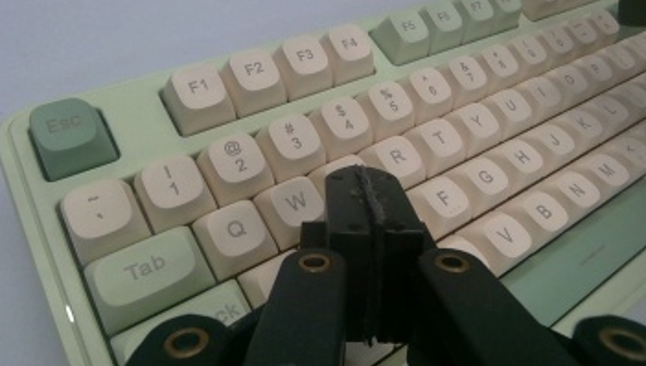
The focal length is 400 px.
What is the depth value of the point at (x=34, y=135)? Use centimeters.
about 10.3 centimeters
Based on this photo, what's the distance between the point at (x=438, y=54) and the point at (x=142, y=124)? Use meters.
about 0.117 meters
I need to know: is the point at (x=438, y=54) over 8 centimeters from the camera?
yes
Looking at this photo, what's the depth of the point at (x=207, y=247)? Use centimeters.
about 10.3 centimeters
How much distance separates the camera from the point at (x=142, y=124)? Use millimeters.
about 121 millimeters
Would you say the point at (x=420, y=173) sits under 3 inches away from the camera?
no
